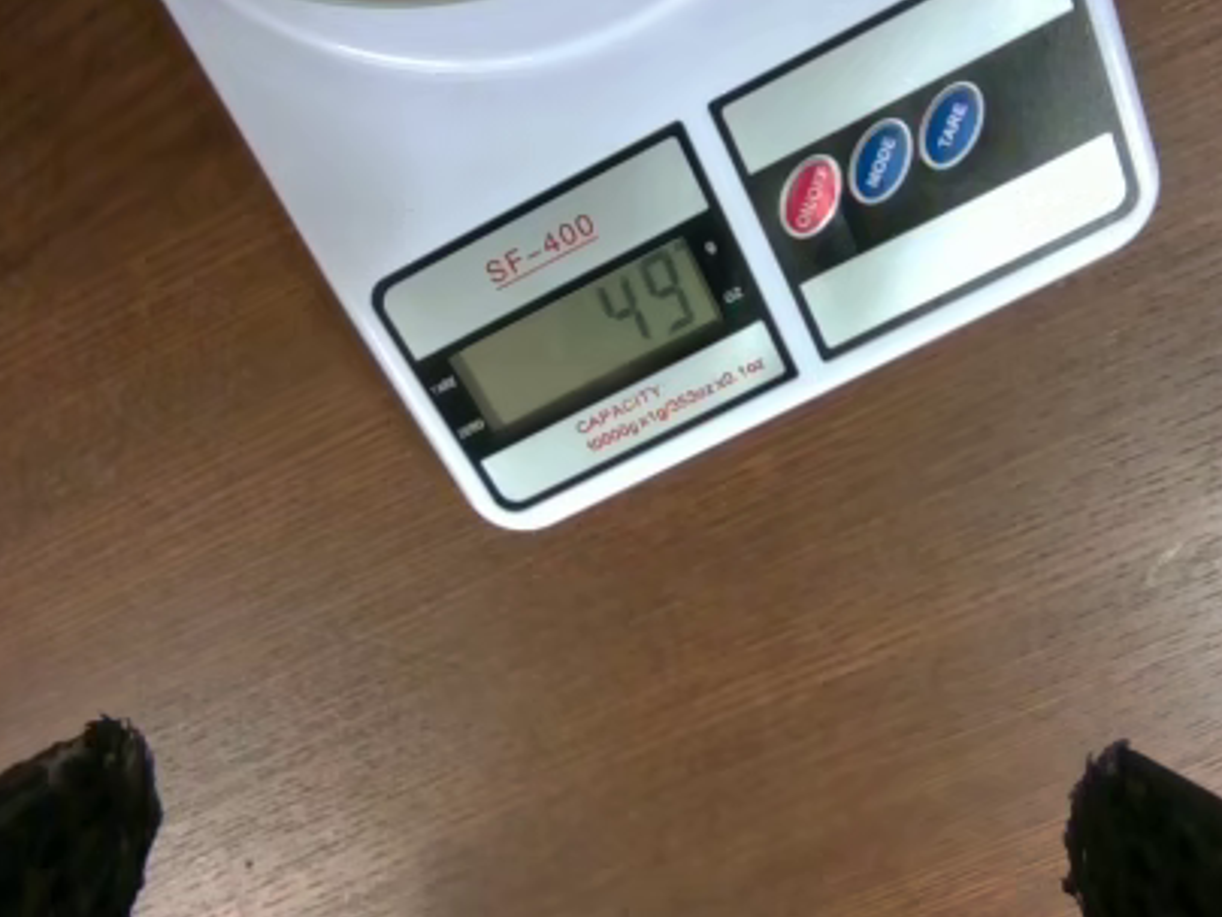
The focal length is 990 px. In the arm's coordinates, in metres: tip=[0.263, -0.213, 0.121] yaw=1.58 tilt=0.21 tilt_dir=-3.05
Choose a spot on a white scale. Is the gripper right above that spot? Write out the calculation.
White scale: at (673, 167)
Going straight down, the gripper lands at: (637, 474)
Gap right in the image ≈ 0.006 m
Gap up in the image ≈ 0.062 m
Image right, in the arm's axes = (cos(yaw), sin(yaw)) = (cos(1.58), sin(1.58)) = (-0.009, 1.000)
Image up, in the arm's axes = (-sin(yaw), cos(yaw)) = (-1.000, -0.009)
Move = gap right * image right + gap up * image up = 0.006 * (-0.009, 1.000) + 0.062 * (-1.000, -0.009) = (-0.062, 0.005) m
New position = tip + move = (0.263, -0.213) + (-0.062, 0.005) = (0.201, -0.208) m
Distance to move = sqrt((-0.062)^2 + 0.005^2) = 0.062 m
Lined up (within 0.02 m)? 0.062 >= 0.02, so no
